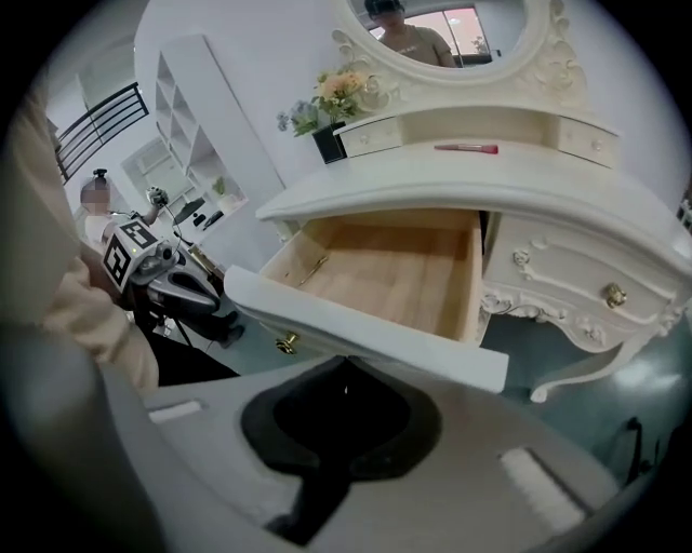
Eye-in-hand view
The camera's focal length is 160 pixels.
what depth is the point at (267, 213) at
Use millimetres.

349 millimetres

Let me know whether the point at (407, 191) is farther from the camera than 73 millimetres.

yes

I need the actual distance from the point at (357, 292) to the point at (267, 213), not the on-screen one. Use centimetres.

27.5 centimetres

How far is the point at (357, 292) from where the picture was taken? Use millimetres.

286 millimetres

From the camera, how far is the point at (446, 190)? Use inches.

5.7 inches

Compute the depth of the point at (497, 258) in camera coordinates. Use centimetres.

17.5 centimetres

